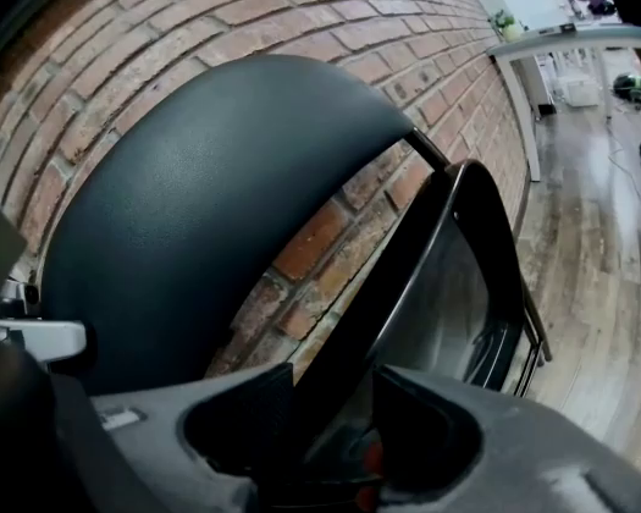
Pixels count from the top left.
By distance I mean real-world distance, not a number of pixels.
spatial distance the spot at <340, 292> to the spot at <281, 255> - 97 mm
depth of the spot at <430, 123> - 278 mm
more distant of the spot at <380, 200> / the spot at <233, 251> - the spot at <380, 200>
